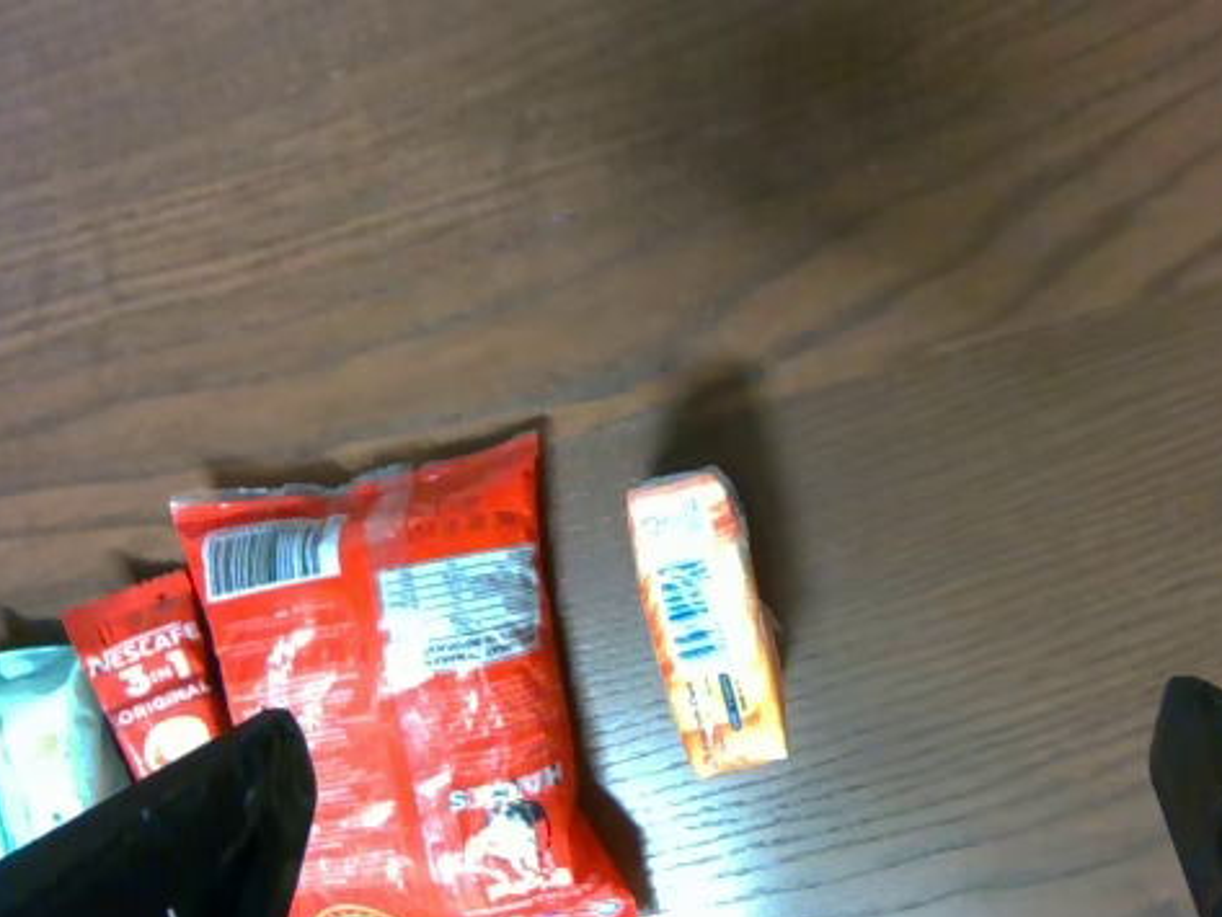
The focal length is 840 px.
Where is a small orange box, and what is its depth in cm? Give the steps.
Location: (709, 628)
Opposite edges: (671, 475), (745, 766)
Apparent span = √((745 − 671)² + (766 − 475)²) = 300 px
Real span ≈ 7.6 cm
Depth = focal length × real span ÷ apparent span = 840 × 7.6 ÷ 300 = 21.3 cm
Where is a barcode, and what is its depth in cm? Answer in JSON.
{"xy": [262, 556], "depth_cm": 23.8}
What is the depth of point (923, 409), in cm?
25.5
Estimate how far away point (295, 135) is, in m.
0.262
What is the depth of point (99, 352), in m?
0.265
